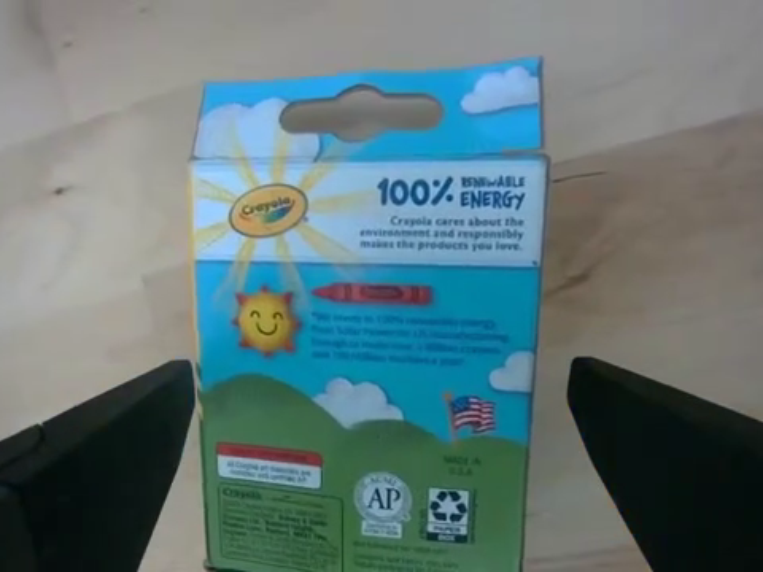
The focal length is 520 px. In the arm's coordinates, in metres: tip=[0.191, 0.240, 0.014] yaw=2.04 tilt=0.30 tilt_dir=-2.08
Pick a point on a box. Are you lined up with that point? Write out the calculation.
Box: at (369, 318)
Going straight down, the gripper lands at: (388, 380)
Offset right in the image ≈ -0.003 m
Offset up in the image ≈ 0.015 m
Image right, in the arm's axes = (cos(yaw), sin(yaw)) = (cos(2.04), sin(2.04)) = (-0.452, 0.892)
Image up, in the arm's axes = (-sin(yaw), cos(yaw)) = (-0.892, -0.452)
Move = offset right · image right + offset up · image up = -0.003 · (-0.452, 0.892) + 0.015 · (-0.892, -0.452) = (-0.012, -0.009) m
New position = tip + move = (0.191, 0.240) + (-0.012, -0.009) = (0.179, 0.231) m
Distance to move = √((-0.012)² + (-0.009)²) = 0.015 m
Lined up (within 0.02 m)? 0.015 < 0.02, so yes
